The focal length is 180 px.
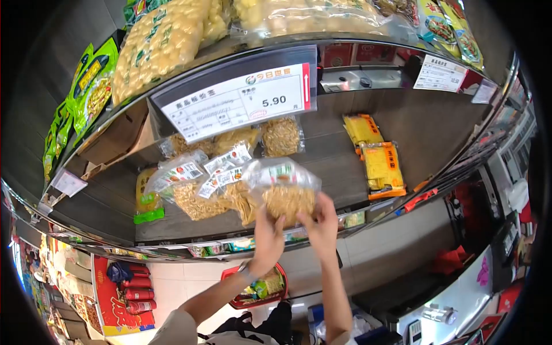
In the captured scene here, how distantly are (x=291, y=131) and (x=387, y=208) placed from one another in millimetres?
651

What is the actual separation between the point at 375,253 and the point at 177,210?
5.171 feet

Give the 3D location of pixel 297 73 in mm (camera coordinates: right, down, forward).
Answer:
(14, -61, 90)

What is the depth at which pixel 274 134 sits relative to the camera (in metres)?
0.559

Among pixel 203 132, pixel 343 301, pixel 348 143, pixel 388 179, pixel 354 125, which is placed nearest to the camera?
pixel 203 132

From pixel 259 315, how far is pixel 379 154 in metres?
1.526

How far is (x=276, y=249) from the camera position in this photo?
0.357 meters

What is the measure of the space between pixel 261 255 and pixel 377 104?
63.8 cm

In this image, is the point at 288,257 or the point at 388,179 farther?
the point at 288,257

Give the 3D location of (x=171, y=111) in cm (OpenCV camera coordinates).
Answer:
(-6.6, -4.3, 9.5)

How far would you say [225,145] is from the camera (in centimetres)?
49.0

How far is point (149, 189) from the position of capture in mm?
398

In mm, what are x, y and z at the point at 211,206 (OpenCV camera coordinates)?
(-191, 90, 513)

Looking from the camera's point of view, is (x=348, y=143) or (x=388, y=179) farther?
(x=348, y=143)

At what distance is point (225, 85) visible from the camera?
3.51 inches

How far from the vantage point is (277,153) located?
59.0 cm

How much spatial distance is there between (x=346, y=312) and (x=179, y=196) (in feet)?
1.853

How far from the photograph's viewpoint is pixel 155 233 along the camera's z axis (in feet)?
1.788

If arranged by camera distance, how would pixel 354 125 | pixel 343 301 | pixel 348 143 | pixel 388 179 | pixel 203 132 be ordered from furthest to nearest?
pixel 348 143 → pixel 354 125 → pixel 388 179 → pixel 343 301 → pixel 203 132

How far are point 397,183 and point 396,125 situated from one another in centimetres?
19.6

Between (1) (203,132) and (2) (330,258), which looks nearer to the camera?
(1) (203,132)

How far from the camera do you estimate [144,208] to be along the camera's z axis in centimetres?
60.3

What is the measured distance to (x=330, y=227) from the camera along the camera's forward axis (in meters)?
0.362
